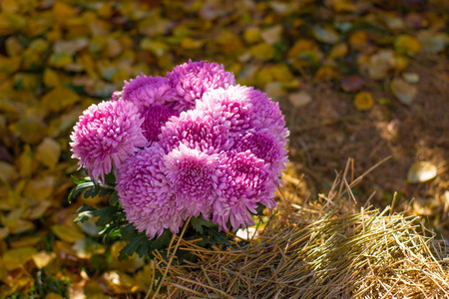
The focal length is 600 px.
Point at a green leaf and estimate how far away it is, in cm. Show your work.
Pixel: (135, 247)
Endpoints: (119, 257), (148, 240)
Size in the image = √((148 - 119)² + (257 - 240)²) = 34 px
Physical size ≈ 4.0 cm
Distance from the camera = focal length × physical size / size in the image = 600 × 4.0 / 34 = 70.6 cm
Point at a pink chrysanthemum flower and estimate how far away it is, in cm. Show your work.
Pixel: (149, 193)
Endpoints: (136, 152), (161, 233)
Size in the image = √((161 - 136)² + (233 - 152)²) = 85 px
Physical size ≈ 9.2 cm
Distance from the camera = focal length × physical size / size in the image = 600 × 9.2 / 85 = 64.9 cm
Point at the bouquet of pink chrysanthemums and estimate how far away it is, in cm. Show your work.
Pixel: (184, 150)
Endpoints: (74, 154), (283, 147)
Size in the image = √((283 - 74)² + (154 - 147)²) = 209 px
Physical size ≈ 23.1 cm
Distance from the camera = focal length × physical size / size in the image = 600 × 23.1 / 209 = 66.3 cm
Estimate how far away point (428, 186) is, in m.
1.055
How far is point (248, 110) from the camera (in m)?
0.697
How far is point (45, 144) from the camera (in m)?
1.068
